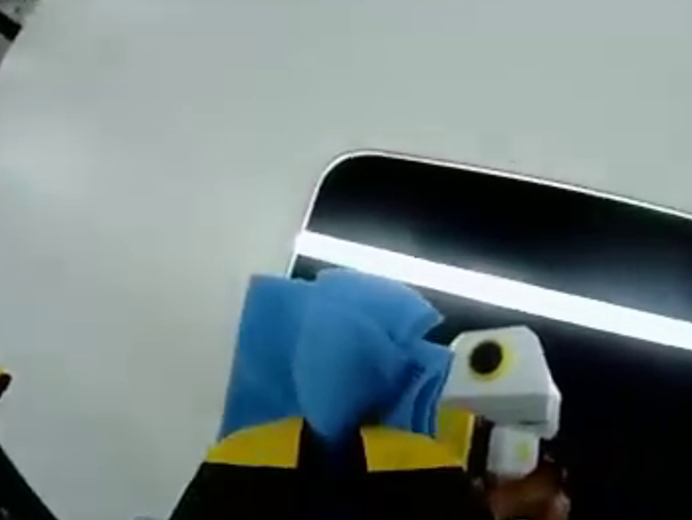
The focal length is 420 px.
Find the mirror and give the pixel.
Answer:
[645,405]

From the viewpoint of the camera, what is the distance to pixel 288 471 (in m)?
0.08

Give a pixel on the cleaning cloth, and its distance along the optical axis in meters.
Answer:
(318,346), 0.109 meters

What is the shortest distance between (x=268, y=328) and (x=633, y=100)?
0.16 meters

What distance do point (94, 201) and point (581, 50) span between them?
0.868 ft

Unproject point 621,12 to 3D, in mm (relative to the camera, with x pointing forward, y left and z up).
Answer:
(135, -131, 109)

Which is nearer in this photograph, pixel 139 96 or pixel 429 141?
pixel 429 141

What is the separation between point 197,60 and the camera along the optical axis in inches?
8.26

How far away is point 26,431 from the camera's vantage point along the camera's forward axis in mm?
193

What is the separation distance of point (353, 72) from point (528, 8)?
0.09 meters

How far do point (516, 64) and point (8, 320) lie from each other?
1.119ft

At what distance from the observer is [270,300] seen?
4.99 inches

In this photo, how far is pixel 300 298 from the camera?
11.7 cm

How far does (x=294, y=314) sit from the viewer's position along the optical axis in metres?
0.12

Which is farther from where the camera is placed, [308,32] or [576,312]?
[308,32]

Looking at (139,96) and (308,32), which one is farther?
(139,96)

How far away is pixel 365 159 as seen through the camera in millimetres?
154

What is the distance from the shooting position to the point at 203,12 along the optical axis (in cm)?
22.2

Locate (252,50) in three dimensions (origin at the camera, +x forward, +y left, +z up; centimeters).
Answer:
(19.6, 4.8, 11.0)
